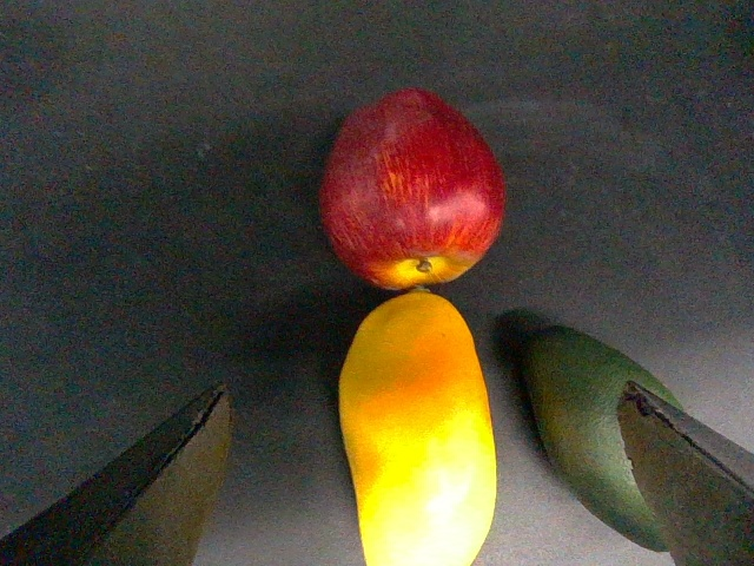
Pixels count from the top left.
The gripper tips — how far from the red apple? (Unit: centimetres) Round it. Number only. 9
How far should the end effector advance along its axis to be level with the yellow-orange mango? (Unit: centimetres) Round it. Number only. 4
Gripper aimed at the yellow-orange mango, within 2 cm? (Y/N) N
